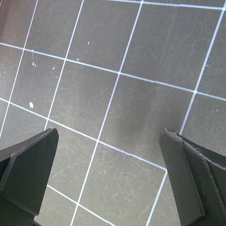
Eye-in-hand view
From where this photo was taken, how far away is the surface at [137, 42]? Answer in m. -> 0.268
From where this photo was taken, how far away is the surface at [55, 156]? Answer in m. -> 0.313
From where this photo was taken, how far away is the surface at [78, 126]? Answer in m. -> 0.299
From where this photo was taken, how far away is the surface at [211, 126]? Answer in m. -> 0.227
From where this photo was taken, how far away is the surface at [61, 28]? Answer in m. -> 0.322
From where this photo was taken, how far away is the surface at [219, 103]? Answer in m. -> 0.225
